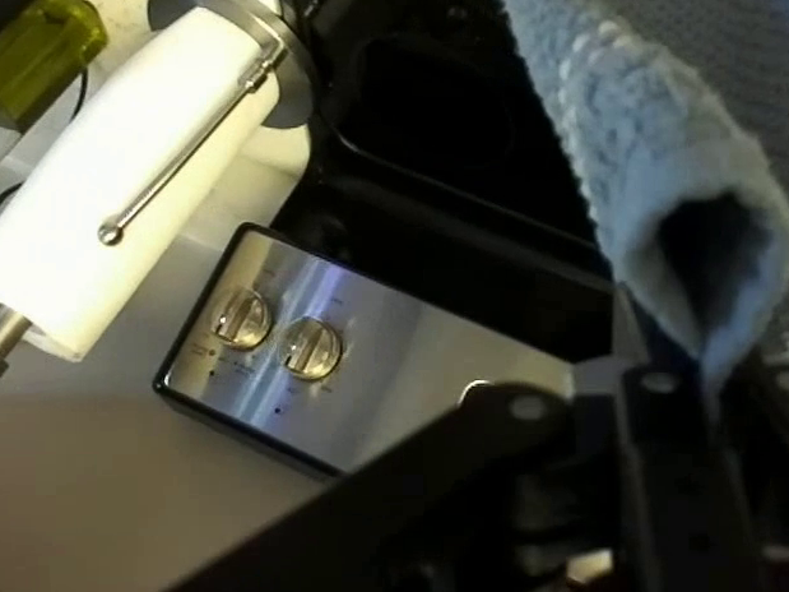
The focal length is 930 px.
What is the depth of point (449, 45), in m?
0.708
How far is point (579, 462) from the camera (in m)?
0.121
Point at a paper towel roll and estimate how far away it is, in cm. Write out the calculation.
Location: (42, 271)
Opposite edges: (21, 313), (236, 28)
Size in pixels = sqrt((236 - 21)^2 + (313 - 28)^2) = 357 px
True size: about 27.8 cm
Depth = focal length * true size / size in pixels = 930 * 27.8 / 357 = 72.4 cm
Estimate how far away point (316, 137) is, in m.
0.882
